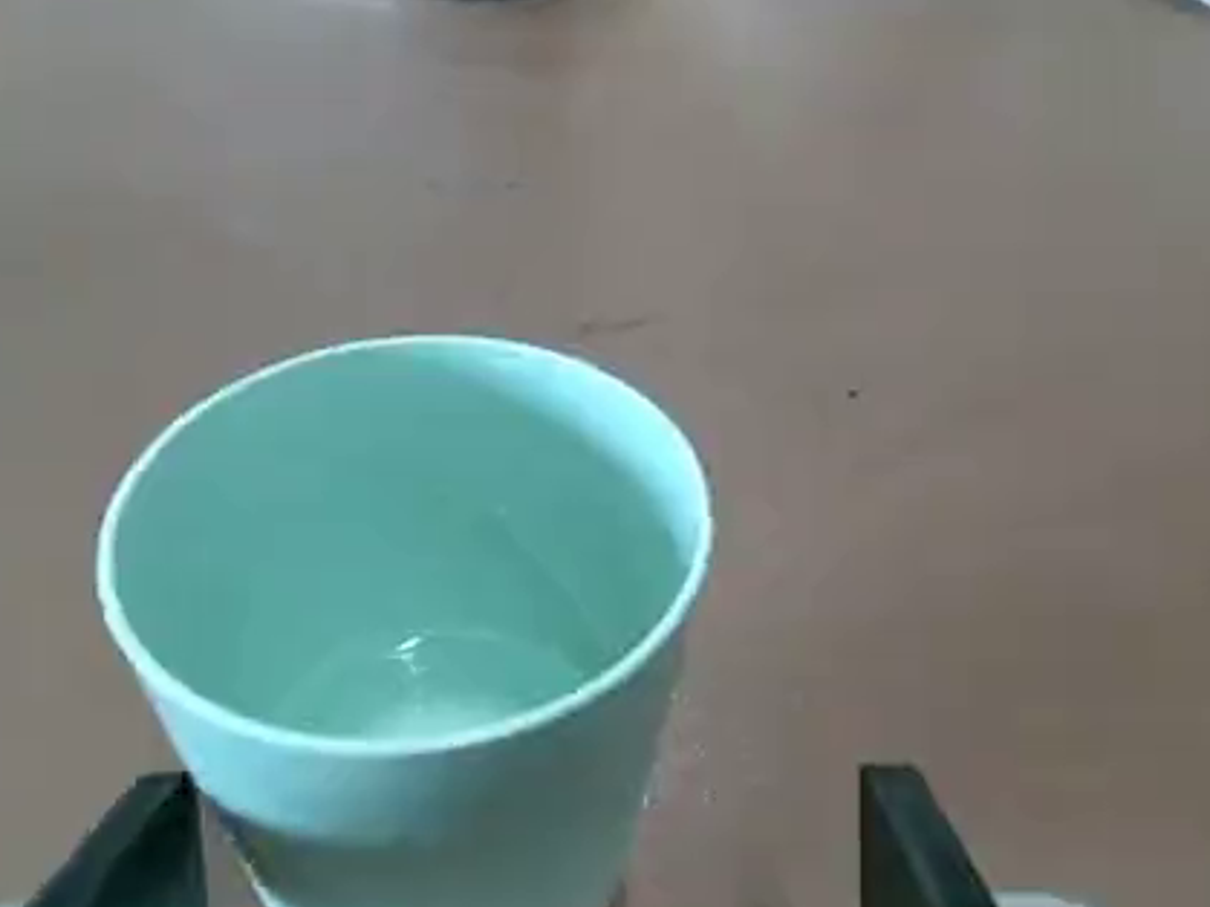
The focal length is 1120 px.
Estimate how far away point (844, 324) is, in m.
0.334
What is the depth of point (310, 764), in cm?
11.5
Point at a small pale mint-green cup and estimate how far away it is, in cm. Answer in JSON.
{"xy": [402, 573], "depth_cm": 19.6}
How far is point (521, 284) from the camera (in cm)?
34.7
